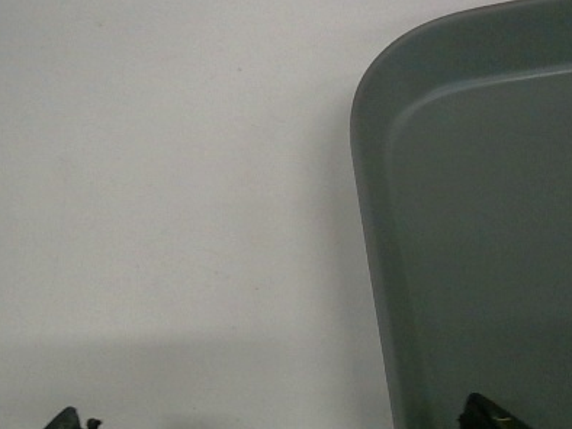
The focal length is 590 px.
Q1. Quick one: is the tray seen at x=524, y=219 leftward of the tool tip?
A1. Nope.

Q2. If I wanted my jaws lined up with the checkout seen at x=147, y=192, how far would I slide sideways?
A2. Left 2.7 cm.

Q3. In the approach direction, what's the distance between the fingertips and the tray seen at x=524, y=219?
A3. 4.4 cm.

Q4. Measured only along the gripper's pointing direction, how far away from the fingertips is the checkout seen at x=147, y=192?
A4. 8.0 cm.

